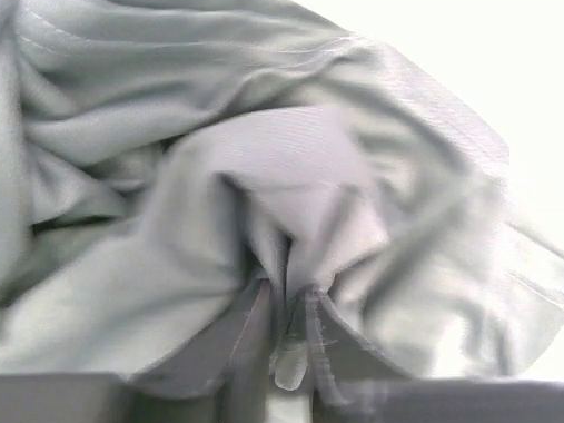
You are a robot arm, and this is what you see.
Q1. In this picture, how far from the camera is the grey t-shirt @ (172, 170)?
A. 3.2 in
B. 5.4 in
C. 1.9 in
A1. B. 5.4 in

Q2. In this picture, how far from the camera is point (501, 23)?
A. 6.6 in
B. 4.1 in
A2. A. 6.6 in

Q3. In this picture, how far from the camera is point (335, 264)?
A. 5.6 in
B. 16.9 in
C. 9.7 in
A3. A. 5.6 in

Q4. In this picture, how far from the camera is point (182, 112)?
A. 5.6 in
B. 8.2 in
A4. A. 5.6 in

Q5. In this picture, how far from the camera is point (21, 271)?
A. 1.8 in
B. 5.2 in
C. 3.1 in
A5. B. 5.2 in

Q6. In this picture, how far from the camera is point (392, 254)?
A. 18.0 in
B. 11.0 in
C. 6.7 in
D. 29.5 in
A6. C. 6.7 in

